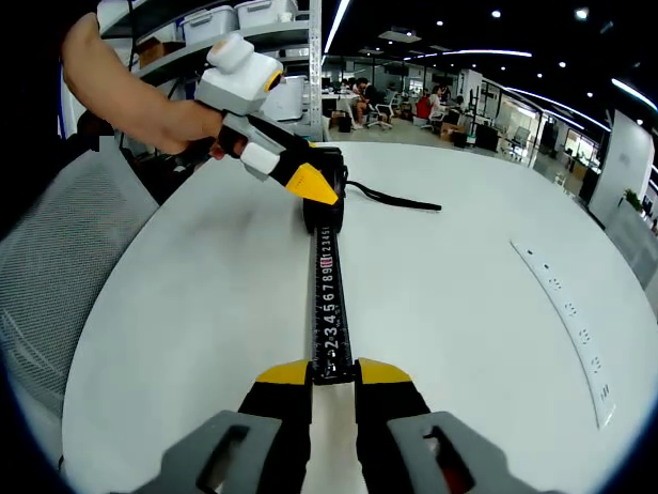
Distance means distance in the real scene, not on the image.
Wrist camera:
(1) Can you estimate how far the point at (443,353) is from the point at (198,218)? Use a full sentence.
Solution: distance from the point at (198,218) to the point at (443,353) is roughly 34.6 cm
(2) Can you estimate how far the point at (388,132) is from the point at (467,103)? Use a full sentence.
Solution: distance from the point at (467,103) to the point at (388,132) is roughly 251.1 cm
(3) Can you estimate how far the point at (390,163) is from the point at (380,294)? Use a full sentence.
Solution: distance from the point at (380,294) to the point at (390,163) is roughly 34.8 cm
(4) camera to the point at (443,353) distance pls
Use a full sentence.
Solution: In camera coordinates, the point at (443,353) has a depth of 14.3 cm.
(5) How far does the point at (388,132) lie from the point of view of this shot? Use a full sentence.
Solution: Along the camera's viewing axis, the point at (388,132) is 382.0 cm out.
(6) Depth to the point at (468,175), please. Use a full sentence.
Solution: From the lens, the point at (468,175) is about 41.9 cm away.
